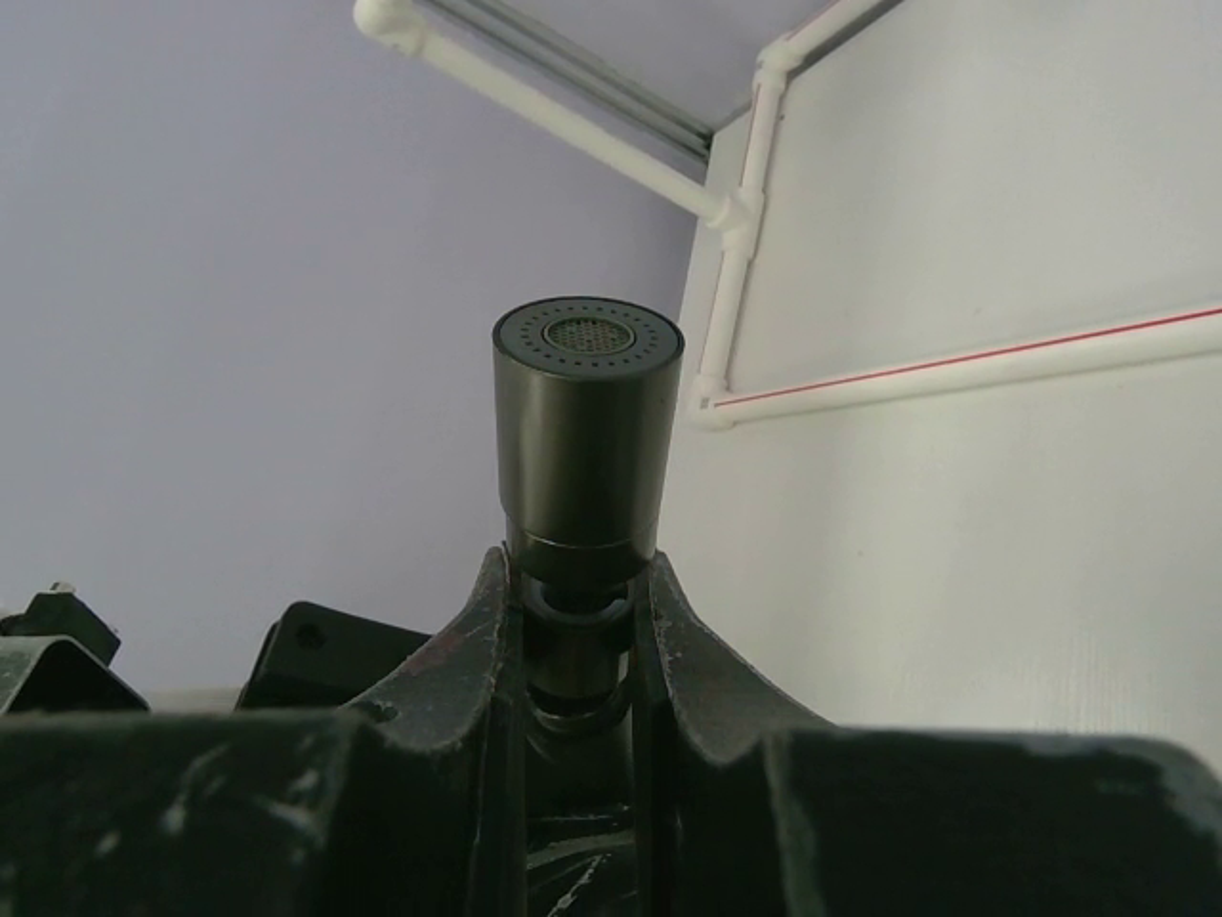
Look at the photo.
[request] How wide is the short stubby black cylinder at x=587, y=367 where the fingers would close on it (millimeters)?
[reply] Approx. 25 mm
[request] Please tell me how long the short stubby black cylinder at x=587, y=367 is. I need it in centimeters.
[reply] Approx. 4.6 cm
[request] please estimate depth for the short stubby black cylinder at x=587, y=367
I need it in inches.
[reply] Approx. 4.0 in
